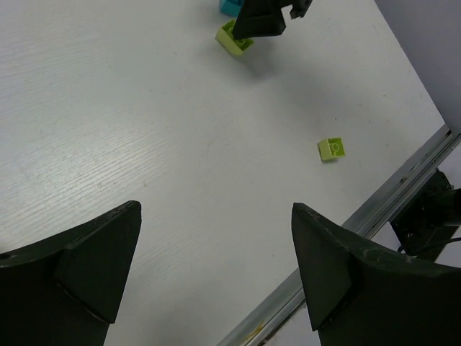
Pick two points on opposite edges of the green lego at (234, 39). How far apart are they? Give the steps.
Actual span ≈ 4.7 cm
Opposite edges: (222, 26), (245, 51)
Apparent span = √((245 − 222)² + (51 − 26)²) = 34 px
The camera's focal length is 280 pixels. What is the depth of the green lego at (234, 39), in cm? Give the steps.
Distance from the camera = focal length × actual span ÷ apparent span = 280 × 4.7 ÷ 34 = 38.7 cm
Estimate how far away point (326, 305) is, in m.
0.096
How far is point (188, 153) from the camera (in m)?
0.362
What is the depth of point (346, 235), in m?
0.097
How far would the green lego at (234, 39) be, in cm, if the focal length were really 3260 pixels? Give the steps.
Distance from the camera = focal length × actual span ÷ apparent span = 3260 × 4.7 ÷ 34 = 450.6 cm
